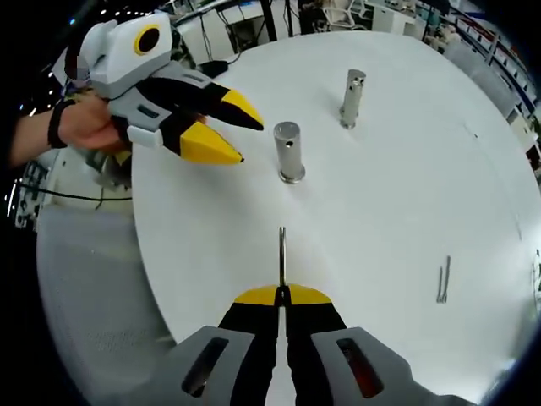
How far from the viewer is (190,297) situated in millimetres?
147

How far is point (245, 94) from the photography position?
0.232 meters

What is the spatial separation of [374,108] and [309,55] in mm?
196

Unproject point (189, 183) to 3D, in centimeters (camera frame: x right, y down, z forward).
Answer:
(-10.5, -2.6, 19.0)

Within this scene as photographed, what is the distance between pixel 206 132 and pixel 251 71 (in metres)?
0.245

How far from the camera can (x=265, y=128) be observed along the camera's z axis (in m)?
0.201

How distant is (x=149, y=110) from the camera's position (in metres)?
0.095

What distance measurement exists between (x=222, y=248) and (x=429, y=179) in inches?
9.44

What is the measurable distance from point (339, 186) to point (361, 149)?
2.18 inches

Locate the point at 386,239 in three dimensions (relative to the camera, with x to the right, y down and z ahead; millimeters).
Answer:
(99, 31, 142)

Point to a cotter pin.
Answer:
(283,254)

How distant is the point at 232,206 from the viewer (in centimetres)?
17.2

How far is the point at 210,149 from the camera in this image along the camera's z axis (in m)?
0.112

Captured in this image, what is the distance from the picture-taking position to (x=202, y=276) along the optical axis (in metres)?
0.154

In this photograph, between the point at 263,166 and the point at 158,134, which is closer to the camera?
the point at 158,134

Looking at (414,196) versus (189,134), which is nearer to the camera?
(189,134)

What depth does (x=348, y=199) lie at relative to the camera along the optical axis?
160mm

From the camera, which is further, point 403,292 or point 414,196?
point 414,196
